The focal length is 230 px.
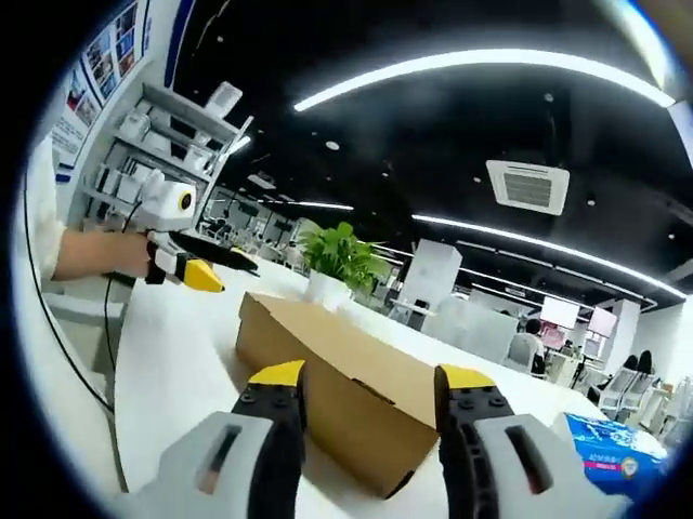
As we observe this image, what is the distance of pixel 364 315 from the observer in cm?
108.2

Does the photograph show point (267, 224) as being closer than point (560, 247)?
No

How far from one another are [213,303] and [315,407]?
1.186 ft

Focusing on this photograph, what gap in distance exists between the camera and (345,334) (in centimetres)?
29.1

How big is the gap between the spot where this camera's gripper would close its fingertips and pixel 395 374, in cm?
9.3

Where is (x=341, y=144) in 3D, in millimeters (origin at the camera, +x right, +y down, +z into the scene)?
(-361, -1818, 3117)

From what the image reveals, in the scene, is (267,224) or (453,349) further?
(267,224)

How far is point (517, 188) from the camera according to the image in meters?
2.12

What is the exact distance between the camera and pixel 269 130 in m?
3.18

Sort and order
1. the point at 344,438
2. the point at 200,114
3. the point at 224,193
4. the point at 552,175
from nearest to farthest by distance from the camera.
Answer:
the point at 344,438
the point at 200,114
the point at 552,175
the point at 224,193

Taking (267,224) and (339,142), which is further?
(267,224)

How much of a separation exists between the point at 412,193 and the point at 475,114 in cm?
214.0

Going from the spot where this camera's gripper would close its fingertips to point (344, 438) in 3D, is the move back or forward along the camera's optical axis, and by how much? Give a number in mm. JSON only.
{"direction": "forward", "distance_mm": 23}

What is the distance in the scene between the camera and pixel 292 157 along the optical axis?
3.98 meters

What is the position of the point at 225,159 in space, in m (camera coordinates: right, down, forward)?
(-1.313, -0.982, 1.683)

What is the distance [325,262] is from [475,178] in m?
2.69

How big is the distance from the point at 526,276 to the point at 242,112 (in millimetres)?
7029

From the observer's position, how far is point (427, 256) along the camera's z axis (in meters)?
5.47

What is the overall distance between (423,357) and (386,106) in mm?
2498

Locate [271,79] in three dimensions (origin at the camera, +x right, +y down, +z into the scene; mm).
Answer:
(-1185, -2322, 1971)

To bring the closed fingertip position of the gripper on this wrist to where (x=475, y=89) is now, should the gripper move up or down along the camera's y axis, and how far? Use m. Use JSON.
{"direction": "up", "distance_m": 1.606}

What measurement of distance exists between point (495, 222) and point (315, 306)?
3892 millimetres

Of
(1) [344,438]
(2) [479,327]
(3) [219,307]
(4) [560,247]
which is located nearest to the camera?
(1) [344,438]

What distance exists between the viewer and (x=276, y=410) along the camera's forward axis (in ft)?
0.22

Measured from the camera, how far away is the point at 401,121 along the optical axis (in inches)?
88.25

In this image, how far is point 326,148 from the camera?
11.073 ft

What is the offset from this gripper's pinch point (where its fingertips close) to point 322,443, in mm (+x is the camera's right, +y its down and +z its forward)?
(-52, 115, 34)
